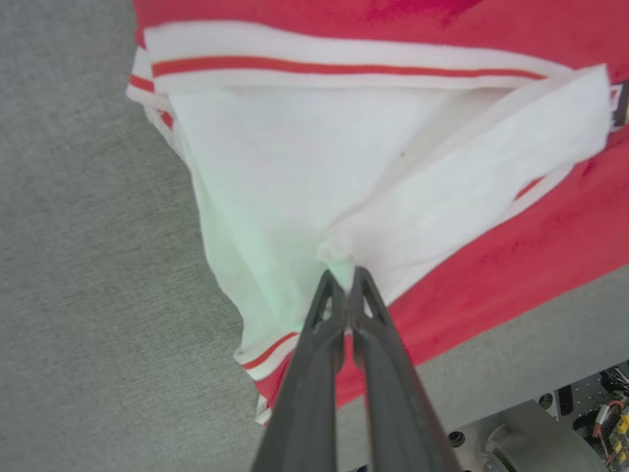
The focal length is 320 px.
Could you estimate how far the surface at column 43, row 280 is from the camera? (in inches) 5 inches
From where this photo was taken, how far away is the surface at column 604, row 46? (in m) 0.11 metres
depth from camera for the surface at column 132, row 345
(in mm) 143 millimetres
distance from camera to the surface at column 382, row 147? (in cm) 12 centimetres
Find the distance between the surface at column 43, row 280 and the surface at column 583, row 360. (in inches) 10 inches
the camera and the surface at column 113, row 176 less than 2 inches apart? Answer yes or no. no
